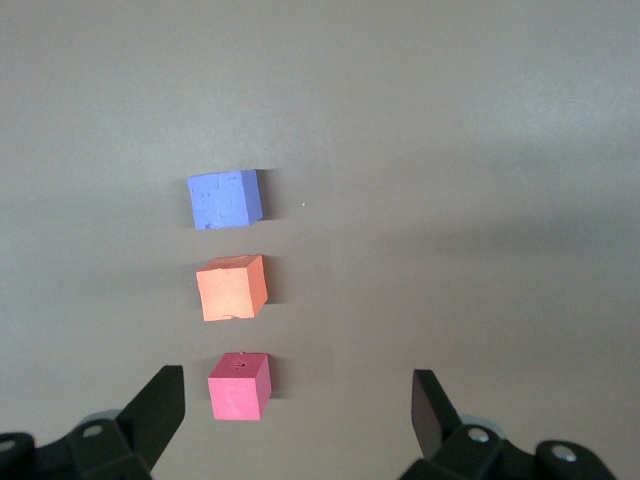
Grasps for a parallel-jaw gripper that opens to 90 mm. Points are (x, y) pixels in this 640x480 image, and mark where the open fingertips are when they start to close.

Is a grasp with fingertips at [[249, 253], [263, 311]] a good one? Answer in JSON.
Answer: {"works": true}

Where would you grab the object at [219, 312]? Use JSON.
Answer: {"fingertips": [[203, 260], [268, 292]]}

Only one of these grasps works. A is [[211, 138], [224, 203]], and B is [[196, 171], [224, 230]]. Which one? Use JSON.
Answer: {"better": "B", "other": "finger_hits_object"}

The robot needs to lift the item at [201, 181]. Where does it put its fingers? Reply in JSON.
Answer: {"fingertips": [[223, 160], [234, 233]]}

